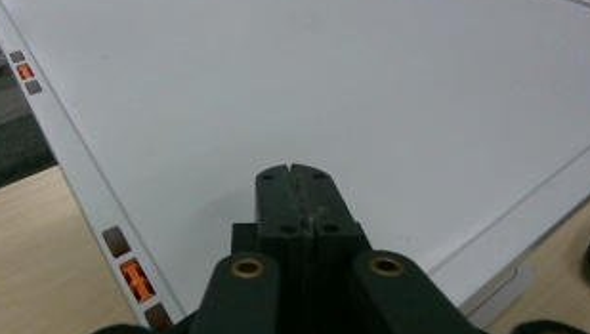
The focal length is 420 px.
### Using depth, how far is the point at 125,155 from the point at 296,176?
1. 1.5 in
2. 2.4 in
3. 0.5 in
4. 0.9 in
2

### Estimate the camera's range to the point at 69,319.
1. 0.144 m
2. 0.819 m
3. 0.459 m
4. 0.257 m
4

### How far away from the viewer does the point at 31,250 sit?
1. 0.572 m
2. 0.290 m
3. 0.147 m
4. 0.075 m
2

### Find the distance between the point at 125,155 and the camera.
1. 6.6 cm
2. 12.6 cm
2

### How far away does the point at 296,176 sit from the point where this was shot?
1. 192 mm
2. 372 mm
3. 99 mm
3

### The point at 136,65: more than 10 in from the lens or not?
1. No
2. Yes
1

